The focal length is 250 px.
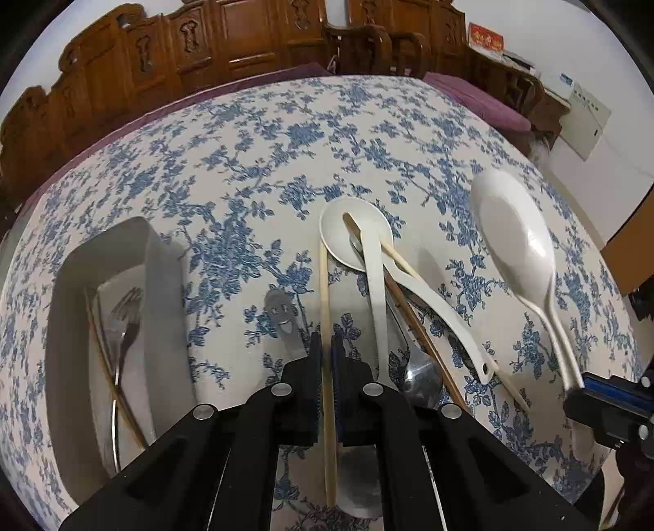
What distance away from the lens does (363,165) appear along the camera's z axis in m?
0.25

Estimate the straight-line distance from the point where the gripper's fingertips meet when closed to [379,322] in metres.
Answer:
0.04

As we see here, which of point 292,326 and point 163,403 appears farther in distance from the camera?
point 292,326

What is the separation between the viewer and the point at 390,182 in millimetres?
234

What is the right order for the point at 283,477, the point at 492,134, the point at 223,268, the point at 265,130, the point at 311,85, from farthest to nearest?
the point at 311,85
the point at 492,134
the point at 265,130
the point at 223,268
the point at 283,477

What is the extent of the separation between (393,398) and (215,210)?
8.62 inches

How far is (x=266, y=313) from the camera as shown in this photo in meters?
0.17

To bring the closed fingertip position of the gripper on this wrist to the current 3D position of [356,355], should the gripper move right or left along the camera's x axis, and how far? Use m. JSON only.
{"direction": "right", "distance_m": 0.019}

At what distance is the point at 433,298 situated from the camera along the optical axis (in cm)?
14.9

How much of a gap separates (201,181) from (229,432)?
26.0 cm

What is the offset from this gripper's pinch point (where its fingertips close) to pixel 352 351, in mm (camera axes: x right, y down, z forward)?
(17, 12, 25)

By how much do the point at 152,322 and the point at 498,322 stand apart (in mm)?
239

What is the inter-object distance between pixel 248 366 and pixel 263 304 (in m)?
0.04

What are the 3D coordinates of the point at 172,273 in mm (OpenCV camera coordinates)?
(-115, -3, 162)

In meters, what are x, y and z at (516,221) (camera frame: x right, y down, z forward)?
(0.070, -0.021, 0.072)

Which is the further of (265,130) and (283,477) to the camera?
(265,130)

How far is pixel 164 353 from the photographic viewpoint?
0.395ft

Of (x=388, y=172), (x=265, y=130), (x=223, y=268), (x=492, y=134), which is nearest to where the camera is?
(x=223, y=268)

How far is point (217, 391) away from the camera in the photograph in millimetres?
140

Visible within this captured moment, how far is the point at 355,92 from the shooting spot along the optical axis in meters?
0.37

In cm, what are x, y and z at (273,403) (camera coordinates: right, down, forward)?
(-1.7, 4.0, 7.3)

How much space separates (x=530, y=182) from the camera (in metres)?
0.26

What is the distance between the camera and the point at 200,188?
0.23m

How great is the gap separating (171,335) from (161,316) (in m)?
0.01

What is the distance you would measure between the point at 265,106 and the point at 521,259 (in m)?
0.42

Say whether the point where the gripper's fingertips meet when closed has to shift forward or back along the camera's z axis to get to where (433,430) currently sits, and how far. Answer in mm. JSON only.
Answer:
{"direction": "back", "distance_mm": 66}

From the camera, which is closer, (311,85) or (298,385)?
(298,385)
